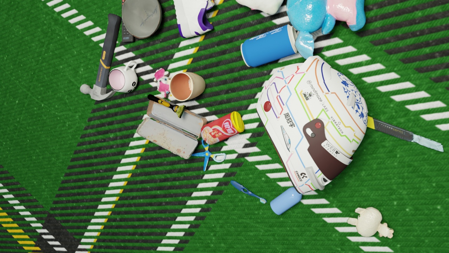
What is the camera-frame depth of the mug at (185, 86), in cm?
99.4
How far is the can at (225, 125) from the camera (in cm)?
99.1
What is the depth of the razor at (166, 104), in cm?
104.7
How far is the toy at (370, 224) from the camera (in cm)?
87.6
